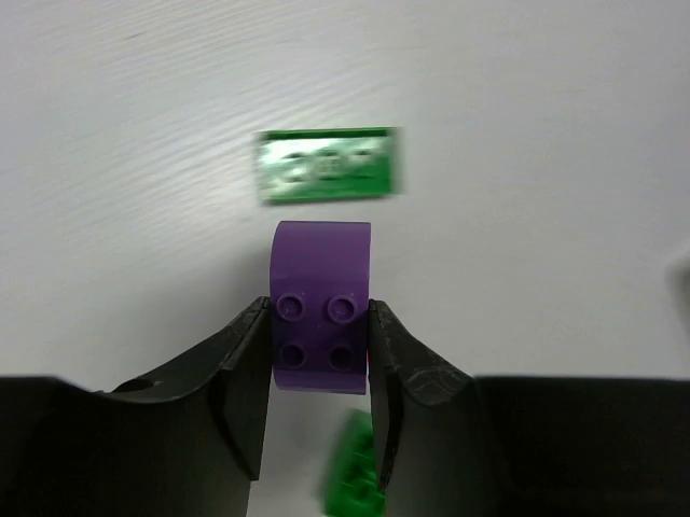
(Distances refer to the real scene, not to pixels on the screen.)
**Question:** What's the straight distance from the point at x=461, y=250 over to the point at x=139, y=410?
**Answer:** ~0.193 meters

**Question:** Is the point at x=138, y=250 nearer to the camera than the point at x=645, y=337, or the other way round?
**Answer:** the point at x=138, y=250

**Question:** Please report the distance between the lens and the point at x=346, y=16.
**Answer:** ~0.196 meters

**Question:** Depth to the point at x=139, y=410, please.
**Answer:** ~0.048 meters

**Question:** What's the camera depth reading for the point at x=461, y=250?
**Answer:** ~0.219 meters

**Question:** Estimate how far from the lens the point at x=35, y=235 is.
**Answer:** ~0.184 meters

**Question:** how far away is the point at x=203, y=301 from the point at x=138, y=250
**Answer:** ~0.037 meters

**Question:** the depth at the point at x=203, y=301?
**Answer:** ~0.199 meters

